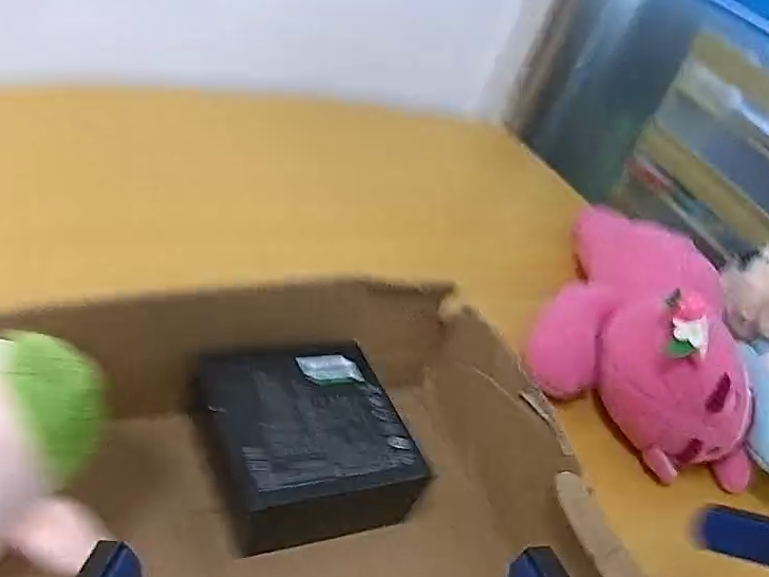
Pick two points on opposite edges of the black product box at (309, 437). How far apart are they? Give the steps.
Physical span ≈ 10.6 cm
Edge pixels: (288, 343), (333, 538)
Span in pixels = √((333 - 288)² + (538 - 343)²) = 200 px
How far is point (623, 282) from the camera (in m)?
0.505
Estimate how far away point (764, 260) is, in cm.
55.3
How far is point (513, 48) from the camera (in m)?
0.837
